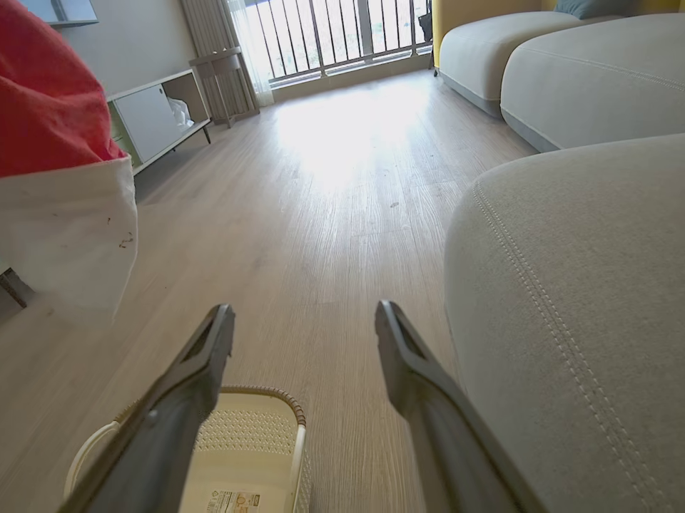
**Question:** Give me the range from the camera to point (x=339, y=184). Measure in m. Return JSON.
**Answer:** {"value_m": 1.455}

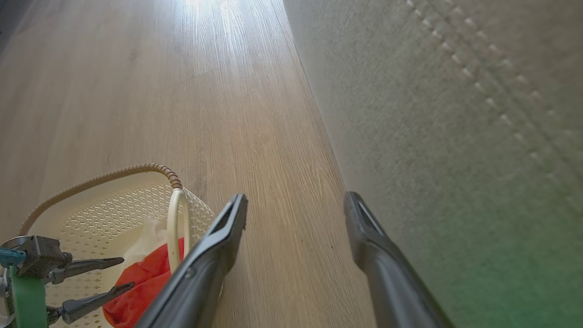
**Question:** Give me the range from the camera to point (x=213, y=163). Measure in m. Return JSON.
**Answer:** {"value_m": 0.508}

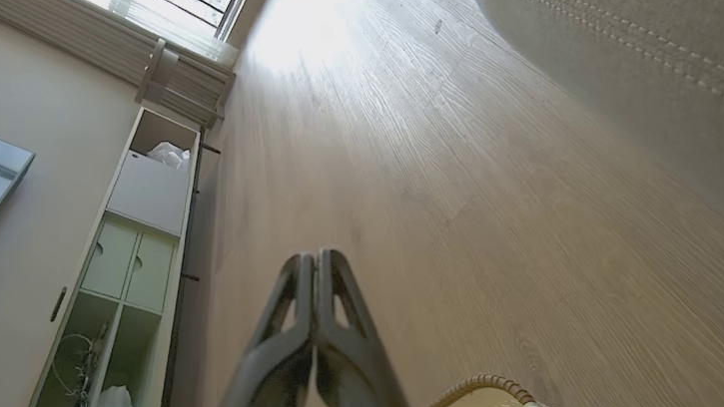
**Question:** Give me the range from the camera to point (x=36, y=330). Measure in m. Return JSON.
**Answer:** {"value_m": 1.708}

